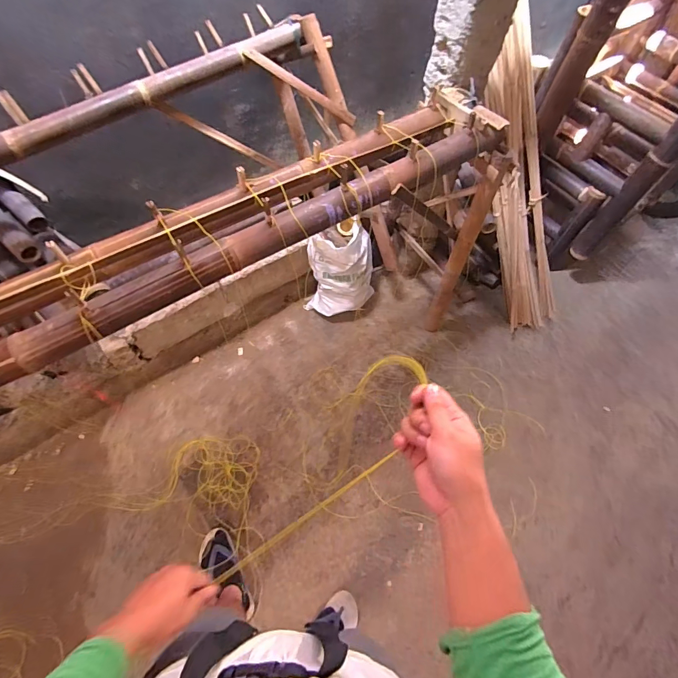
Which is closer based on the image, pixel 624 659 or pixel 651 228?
pixel 624 659

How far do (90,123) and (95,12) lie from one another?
1.184ft

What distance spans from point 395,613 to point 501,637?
1121mm

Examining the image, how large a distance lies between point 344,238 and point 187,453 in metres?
0.961

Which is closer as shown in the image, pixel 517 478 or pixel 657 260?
pixel 517 478

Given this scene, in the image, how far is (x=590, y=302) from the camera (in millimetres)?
1735

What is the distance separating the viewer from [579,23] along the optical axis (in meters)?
1.120

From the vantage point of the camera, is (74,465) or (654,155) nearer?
(654,155)

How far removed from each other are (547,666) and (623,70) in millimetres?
2053

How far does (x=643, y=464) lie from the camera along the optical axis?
148.2 cm

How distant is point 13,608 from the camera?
123.8cm

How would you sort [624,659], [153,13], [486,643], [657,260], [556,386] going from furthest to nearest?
[657,260], [556,386], [624,659], [153,13], [486,643]

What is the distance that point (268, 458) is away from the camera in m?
1.489

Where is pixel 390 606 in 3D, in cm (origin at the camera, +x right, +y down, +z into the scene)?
(16.5, 83.6, 130.6)

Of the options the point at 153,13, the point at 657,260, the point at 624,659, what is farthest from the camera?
the point at 657,260

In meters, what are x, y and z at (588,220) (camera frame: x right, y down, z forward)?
(1.020, -0.488, 1.530)

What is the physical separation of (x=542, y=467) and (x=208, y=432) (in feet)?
4.088

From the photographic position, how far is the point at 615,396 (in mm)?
1569

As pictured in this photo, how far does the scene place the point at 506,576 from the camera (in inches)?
14.32

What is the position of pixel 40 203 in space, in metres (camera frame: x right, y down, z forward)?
(-0.999, -0.462, 1.309)

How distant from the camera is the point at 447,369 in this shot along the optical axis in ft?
5.524

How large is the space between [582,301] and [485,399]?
679 mm

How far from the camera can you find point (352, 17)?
144.3 cm
